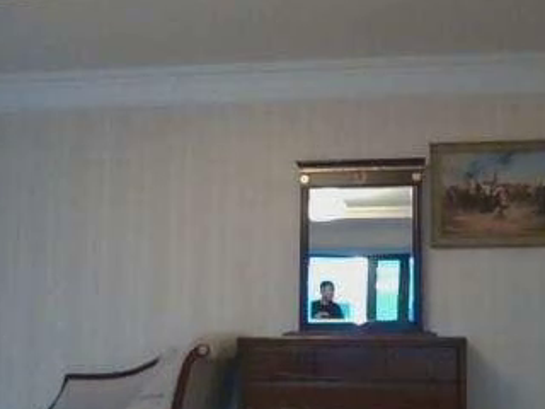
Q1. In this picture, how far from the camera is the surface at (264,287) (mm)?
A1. approximately 3888 millimeters

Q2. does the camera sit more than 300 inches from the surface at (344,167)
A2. no

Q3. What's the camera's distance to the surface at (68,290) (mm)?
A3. approximately 4169 millimeters

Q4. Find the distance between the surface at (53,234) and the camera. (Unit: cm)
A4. approximately 425.6 centimeters

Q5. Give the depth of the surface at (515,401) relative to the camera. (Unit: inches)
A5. approximately 134.8 inches

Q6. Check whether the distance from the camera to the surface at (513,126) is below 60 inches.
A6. no

